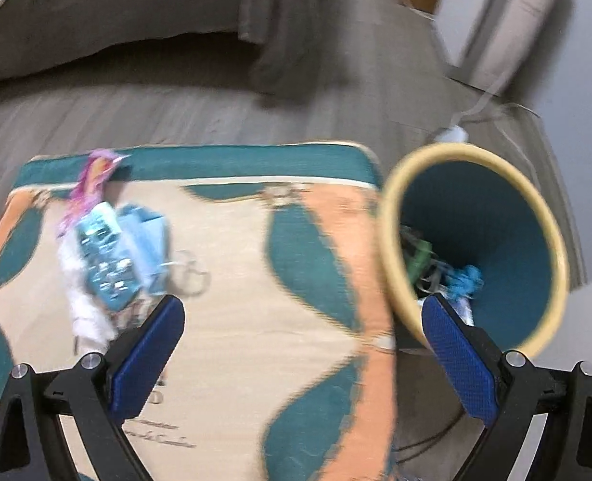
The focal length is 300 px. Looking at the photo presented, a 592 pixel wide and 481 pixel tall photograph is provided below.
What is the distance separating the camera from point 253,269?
0.265 metres

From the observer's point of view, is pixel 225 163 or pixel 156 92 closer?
pixel 225 163

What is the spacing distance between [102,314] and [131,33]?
782 mm

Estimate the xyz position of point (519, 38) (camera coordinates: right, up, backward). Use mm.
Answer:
(688, 601, -546)

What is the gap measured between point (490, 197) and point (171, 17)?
788 mm

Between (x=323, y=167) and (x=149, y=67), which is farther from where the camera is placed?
(x=149, y=67)

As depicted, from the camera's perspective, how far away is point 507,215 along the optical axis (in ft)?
1.067

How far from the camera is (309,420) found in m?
0.210

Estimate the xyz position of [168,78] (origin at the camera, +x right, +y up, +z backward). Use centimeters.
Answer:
(-37.2, 45.9, -70.2)

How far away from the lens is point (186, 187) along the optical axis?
29.1cm

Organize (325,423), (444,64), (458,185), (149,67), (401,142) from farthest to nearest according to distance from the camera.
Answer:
(444,64), (149,67), (401,142), (458,185), (325,423)

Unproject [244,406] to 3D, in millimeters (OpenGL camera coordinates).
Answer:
(-43, -139, -216)

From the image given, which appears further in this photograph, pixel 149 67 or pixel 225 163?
pixel 149 67

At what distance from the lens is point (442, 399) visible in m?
0.423

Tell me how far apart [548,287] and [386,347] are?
224 millimetres

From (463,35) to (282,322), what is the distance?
96.4cm

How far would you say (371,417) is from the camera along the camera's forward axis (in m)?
0.211

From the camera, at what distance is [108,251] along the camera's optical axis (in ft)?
0.815

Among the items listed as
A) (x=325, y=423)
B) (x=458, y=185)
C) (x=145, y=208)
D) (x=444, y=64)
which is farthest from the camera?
(x=444, y=64)

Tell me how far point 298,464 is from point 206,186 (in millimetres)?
275

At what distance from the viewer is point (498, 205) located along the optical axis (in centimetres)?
32.8

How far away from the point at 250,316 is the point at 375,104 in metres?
0.654

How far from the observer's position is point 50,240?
264mm
